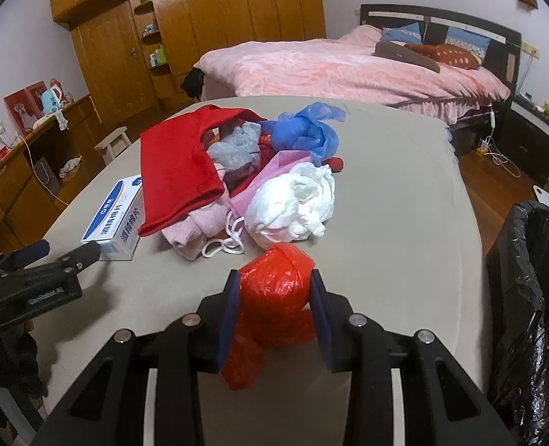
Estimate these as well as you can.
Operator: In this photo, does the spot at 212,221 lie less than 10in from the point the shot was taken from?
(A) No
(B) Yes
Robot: B
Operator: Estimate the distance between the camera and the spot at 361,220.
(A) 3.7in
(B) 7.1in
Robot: B
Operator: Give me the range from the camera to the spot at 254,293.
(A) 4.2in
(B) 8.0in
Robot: A
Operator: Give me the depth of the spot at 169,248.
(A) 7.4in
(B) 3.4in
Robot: A
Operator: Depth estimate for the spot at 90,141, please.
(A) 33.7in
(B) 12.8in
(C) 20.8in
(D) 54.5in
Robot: D
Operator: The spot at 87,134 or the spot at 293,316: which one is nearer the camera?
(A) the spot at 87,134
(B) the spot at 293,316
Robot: B
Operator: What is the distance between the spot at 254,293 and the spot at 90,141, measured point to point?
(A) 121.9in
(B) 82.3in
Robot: B
